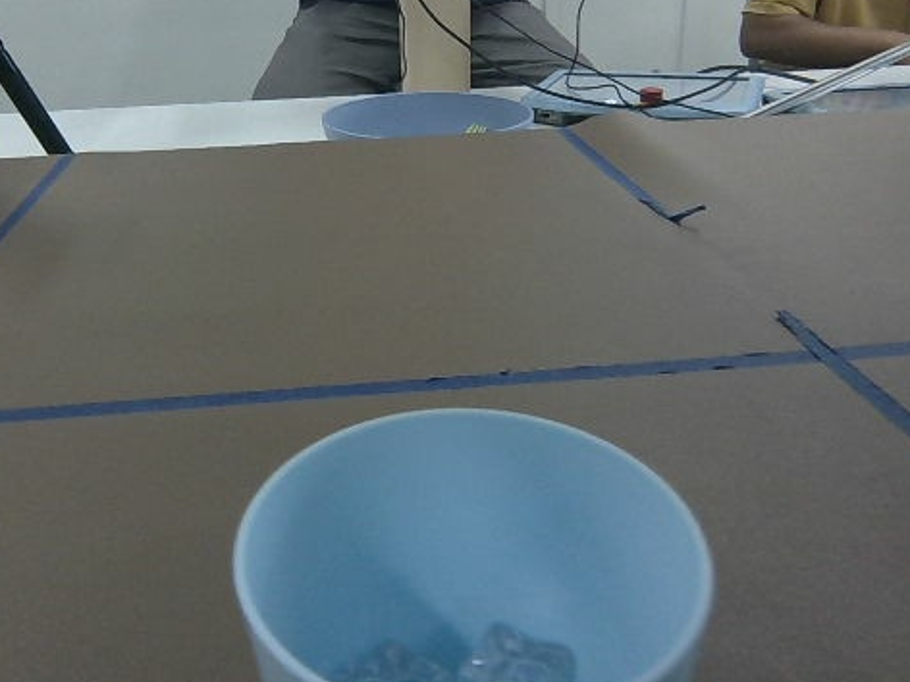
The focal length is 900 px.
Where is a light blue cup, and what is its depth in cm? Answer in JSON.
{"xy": [415, 528], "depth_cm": 18.7}
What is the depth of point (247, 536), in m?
0.156
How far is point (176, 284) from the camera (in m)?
0.471
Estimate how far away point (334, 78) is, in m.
1.521
